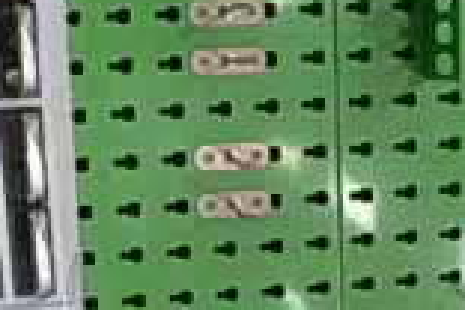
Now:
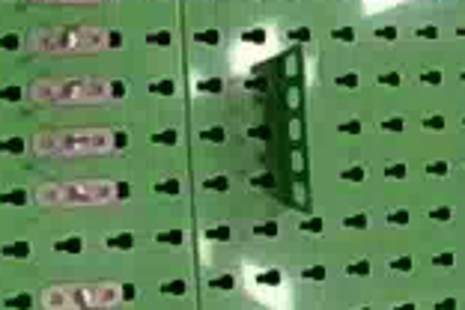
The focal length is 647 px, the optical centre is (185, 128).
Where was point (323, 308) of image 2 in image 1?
[456, 177]
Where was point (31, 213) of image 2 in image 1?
[186, 78]
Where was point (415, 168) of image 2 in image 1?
out of view
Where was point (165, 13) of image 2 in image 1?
out of view
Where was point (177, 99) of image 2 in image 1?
out of view
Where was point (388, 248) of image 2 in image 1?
out of view
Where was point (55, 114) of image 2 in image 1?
out of view
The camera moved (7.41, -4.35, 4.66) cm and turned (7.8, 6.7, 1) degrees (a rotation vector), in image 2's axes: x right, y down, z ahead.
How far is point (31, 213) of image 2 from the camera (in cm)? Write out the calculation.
Same point in image 1: (186, 78)
Lens distortion: small
Corrected for the turn = (186, 78) rotated by (-7.8, -6.7, -1) degrees = (110, 167)
Disparity in x = 110 - 31 = 79 px
Pixels from centre = 110 - 185 = -75 px
Depth = (focal length * move right - pixels from centre * move ahead) / disparity = (647 * 7.41 - (-75) * 4.66) / 79 = (4794.27 - (-349.5)) / 79 = 5143.77 / 79 = 65.1 cm
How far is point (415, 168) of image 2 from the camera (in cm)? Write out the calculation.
Same point in image 1: out of view, so can't triangulate
Estimated depth ~ 72.6 cm
